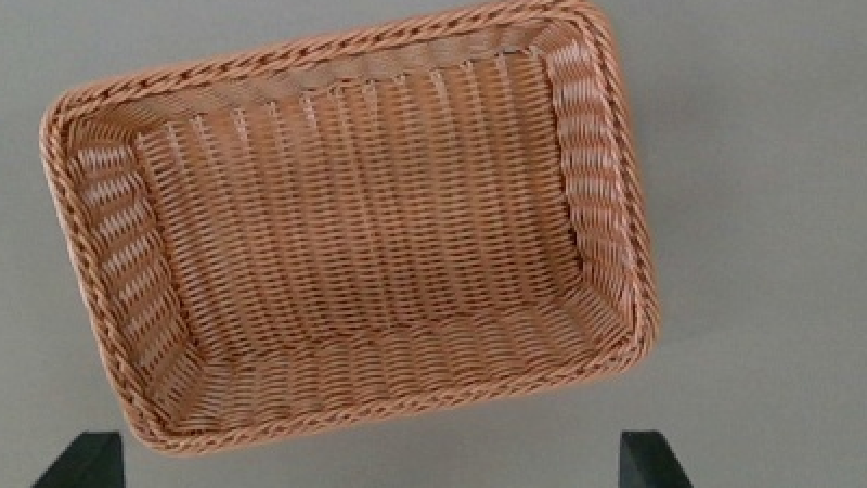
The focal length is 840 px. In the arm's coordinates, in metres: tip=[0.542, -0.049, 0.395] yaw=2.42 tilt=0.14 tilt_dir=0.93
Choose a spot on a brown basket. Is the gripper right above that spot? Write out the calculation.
Brown basket: at (373, 222)
Going straight down, the gripper lands at: (404, 95)
Error right in the picture ≈ -0.022 m
Error up in the picture ≈ -0.086 m
Picture right, in the arm's axes = (cos(yaw), sin(yaw)) = (cos(2.42), sin(2.42)) = (-0.751, 0.661)
Picture up, in the arm's axes = (-sin(yaw), cos(yaw)) = (-0.661, -0.751)
Move = error right * picture right + error up * picture up = -0.022 * (-0.751, 0.661) + (-0.086) * (-0.661, -0.751) = (0.073, 0.050) m
New position = tip + move = (0.542, -0.049) + (0.073, 0.050) = (0.615, 0.001) m
Length of the move = sqrt(0.073^2 + 0.050^2) = 0.088 m
Lined up (within 0.02 m)? 0.088 >= 0.02, so no
